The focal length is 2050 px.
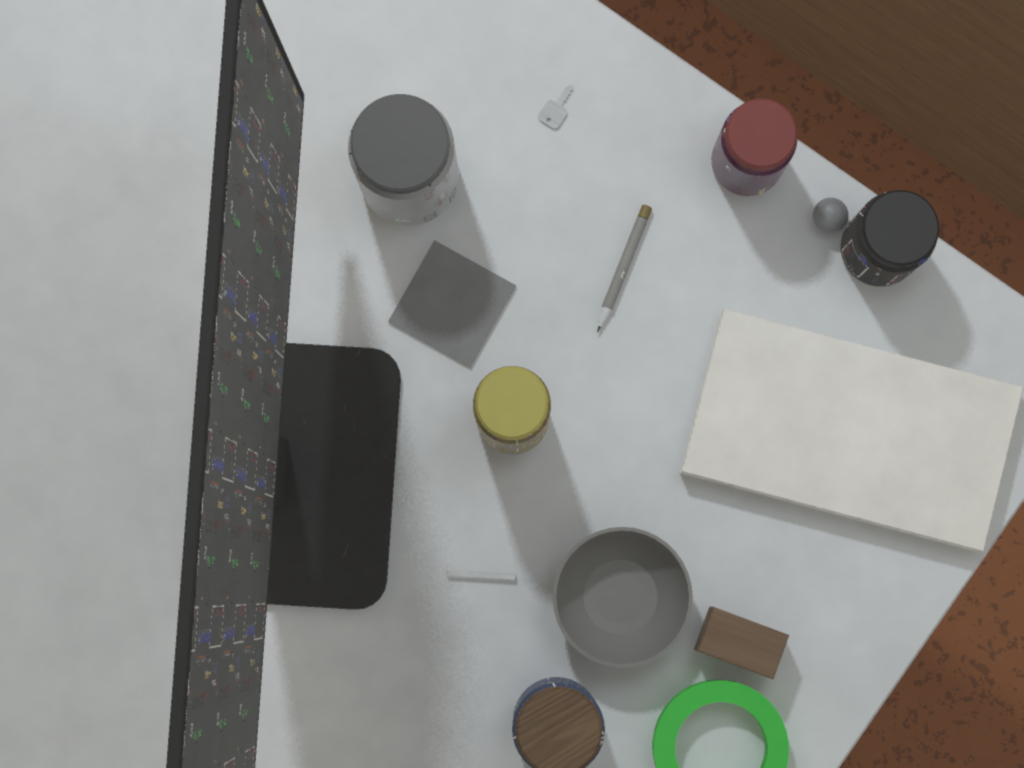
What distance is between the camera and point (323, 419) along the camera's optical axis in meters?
1.717

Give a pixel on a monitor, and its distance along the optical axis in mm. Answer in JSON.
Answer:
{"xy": [244, 422], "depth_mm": 1379}

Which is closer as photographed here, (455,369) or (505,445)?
(505,445)

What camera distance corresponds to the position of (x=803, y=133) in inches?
98.57

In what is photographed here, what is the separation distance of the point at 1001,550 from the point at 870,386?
0.826 meters

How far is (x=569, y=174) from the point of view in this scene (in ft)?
5.733

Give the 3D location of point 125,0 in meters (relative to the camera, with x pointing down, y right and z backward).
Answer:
(-0.331, -0.334, -1.765)

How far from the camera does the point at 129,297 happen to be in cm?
173.9

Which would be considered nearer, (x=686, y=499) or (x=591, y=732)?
(x=591, y=732)

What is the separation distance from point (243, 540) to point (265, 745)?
350 millimetres

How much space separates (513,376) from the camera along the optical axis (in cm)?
158.1

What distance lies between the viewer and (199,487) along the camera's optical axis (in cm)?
121.6

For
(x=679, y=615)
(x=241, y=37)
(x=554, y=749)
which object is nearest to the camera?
(x=241, y=37)

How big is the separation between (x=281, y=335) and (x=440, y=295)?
0.724ft

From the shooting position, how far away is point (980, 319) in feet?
5.686

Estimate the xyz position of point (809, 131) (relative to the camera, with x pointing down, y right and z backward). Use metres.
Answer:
(-0.309, 0.364, -2.504)

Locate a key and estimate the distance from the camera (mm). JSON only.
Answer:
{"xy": [555, 110], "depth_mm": 1750}

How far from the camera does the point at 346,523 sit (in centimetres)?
170.9

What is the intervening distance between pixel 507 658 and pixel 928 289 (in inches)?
18.64
